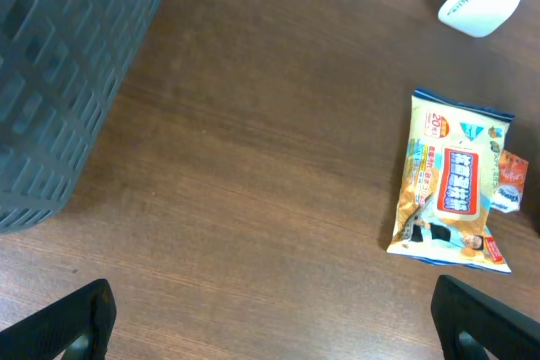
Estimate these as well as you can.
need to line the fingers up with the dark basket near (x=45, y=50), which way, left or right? Left, no doubt.
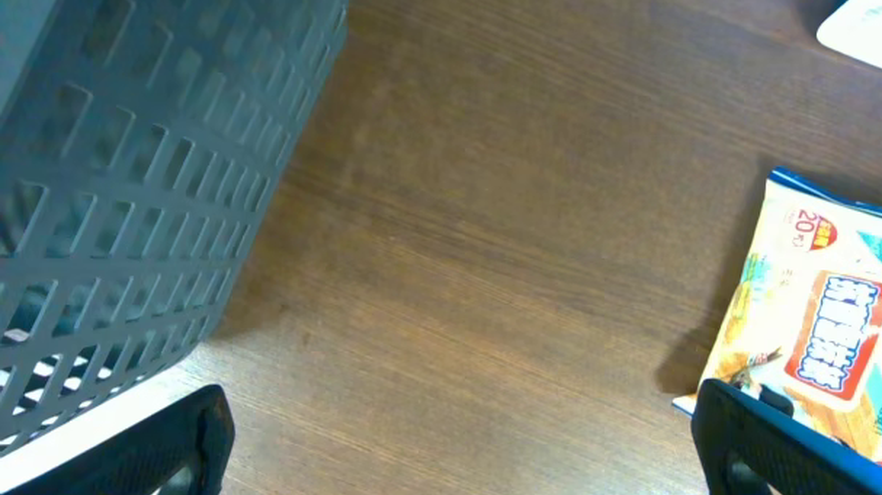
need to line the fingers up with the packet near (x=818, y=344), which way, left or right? Right, no doubt.
